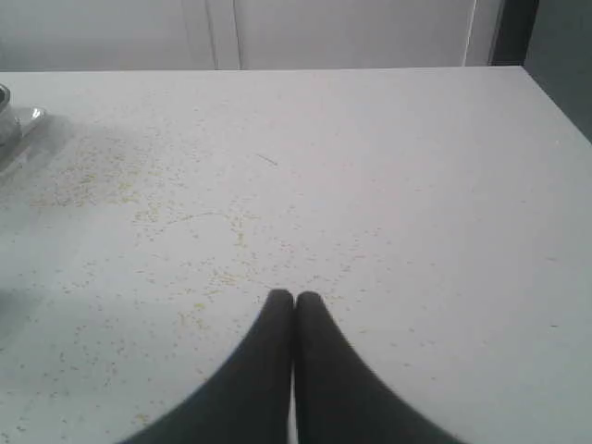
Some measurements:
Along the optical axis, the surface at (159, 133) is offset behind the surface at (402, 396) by 28.4 cm.
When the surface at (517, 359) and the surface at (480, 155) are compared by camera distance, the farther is the surface at (480, 155).
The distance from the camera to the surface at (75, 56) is 120.1 cm.
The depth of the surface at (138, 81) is 69.7 cm.
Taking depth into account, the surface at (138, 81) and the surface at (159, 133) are 18.8 cm apart.
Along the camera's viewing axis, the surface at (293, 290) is 34.1 cm out.
